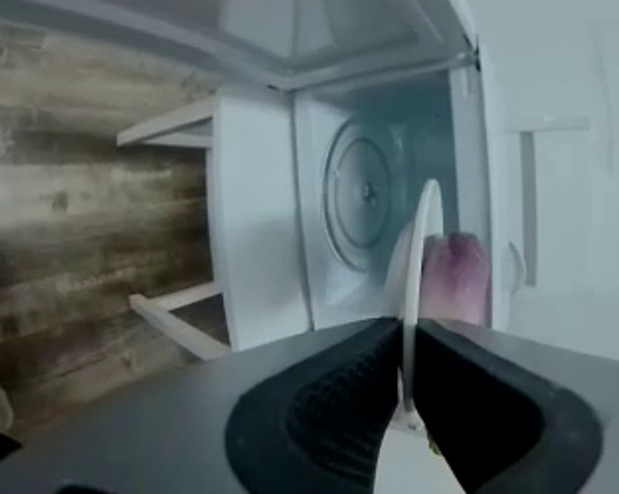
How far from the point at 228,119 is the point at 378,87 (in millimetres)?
175

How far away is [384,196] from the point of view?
49.2cm

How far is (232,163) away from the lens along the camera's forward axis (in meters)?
0.324

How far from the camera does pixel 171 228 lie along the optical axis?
70.2cm

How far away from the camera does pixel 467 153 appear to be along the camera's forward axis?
0.770 feet

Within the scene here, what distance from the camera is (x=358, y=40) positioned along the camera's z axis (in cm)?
20.7

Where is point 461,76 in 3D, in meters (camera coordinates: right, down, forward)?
(0.135, -0.156, 0.218)

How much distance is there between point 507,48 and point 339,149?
410 mm

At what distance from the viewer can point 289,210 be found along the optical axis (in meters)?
0.393

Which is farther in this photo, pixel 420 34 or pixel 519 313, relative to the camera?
pixel 519 313

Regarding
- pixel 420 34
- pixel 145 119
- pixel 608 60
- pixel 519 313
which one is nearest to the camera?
pixel 420 34

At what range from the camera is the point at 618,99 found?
302 mm

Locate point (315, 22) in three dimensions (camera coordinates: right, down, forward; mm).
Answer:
(-5, -163, 185)

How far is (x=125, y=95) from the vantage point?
57.7cm

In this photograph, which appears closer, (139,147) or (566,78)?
(566,78)

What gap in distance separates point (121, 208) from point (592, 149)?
942mm

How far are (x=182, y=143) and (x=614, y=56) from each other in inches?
35.43
